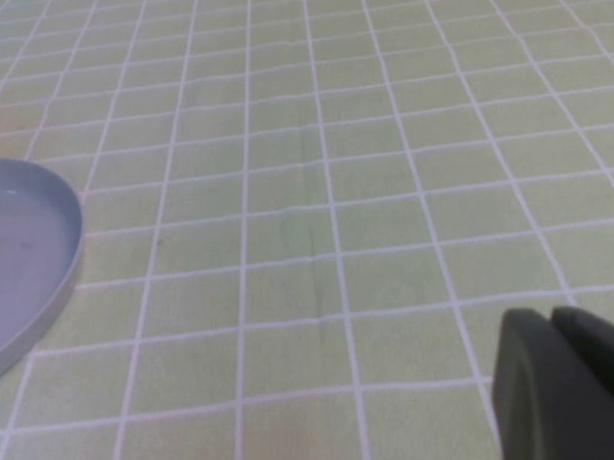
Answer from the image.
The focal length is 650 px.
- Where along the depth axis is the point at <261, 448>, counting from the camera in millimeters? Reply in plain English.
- That's 262 millimeters.
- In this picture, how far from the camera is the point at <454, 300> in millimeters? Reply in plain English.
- About 308 millimeters.
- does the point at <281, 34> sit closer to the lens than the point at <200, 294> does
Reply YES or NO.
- NO
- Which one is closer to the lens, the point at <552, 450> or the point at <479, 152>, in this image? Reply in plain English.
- The point at <552, 450> is closest.
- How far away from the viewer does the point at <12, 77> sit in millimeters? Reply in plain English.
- Close to 527 millimeters.
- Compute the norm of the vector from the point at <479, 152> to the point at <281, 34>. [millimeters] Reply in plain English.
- The distance is about 221 millimeters.
